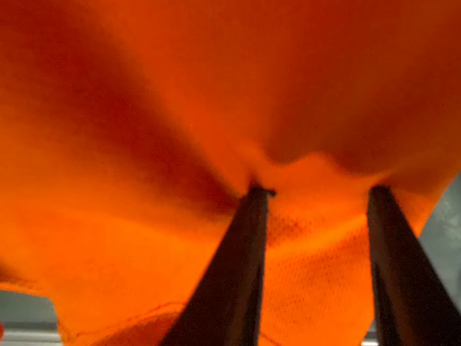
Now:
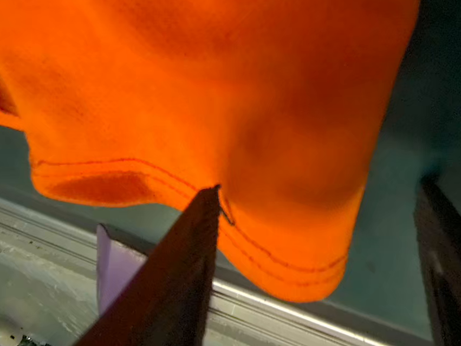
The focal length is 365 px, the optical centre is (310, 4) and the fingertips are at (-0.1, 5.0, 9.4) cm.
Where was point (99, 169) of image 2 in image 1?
[137, 320]
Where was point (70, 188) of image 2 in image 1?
[105, 344]
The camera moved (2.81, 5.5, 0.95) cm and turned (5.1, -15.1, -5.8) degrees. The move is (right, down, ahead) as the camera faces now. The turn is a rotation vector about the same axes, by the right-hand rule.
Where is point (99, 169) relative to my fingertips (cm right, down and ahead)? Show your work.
In image 1: (137, 320)
Lens distortion: small
Corrected for the turn = (137, 320) rotated by (-5.1, 15.1, 5.8) degrees = (204, 331)
Parallax in y = 331 - 169 = 162 px
Pixels from centre = 331 - 4 = 327 px
Depth = (focal length × move down - pixels from centre × move ahead) / parallax = (365 × 5.5 - 327 × 0.95) / 162 = (2007.5 - 310.65) / 162 = 1696.85 / 162 = 10.5 cm
Right of the camera ≈ -6.1 cm
Down from the camera ≈ 4.5 cm
Offset = (right, down, depth) - fingertips = (-6.1, 4.5, 10.5) - (-0.1, 5.0, 9.4) = (-6.0, -0.5, 1.1) cm
Between the fingers? no
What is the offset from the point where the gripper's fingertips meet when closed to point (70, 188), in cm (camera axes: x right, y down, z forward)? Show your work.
In image 1: (105, 344)
Lens distortion: small, but non-square pixels can throw off triangulation
Estimated depth ≈ 11.1 cm
Right of the camera ≈ -7.3 cm
Down from the camera ≈ 5.3 cm
Offset = (right, down, depth) - fingertips = (-7.3, 5.3, 11.1) - (-0.1, 5.0, 9.4) = (-7.2, 0.3, 1.7) cm
Between the fingers? no
